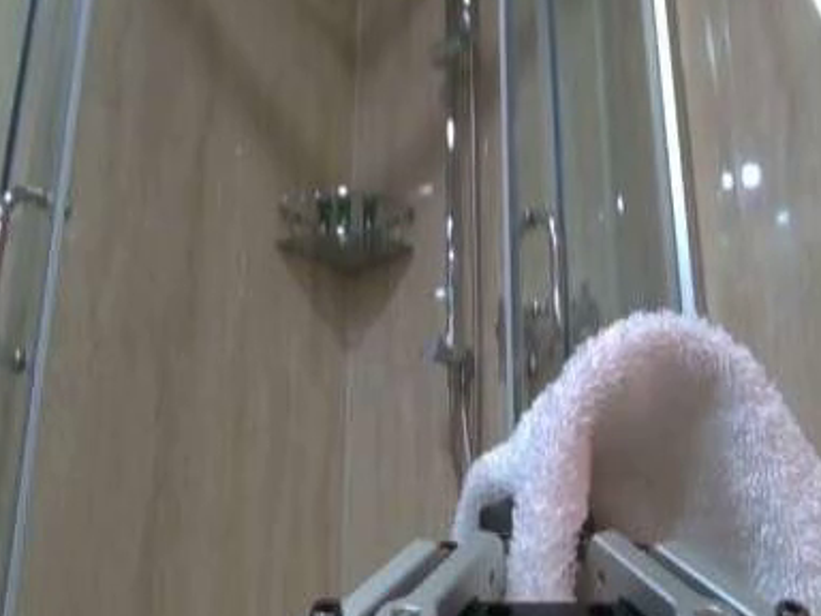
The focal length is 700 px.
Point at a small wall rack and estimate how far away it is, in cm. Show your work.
Position in the image: (345, 223)
Edge pixels: (283, 228), (411, 228)
Apparent size = 411 - 283 = 128 px
Actual size ≈ 29.2 cm
Depth = focal length * actual size / apparent size = 700 * 29.2 / 128 = 159.7 cm
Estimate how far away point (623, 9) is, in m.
1.310
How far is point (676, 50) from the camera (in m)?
1.275
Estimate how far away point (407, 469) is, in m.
1.504
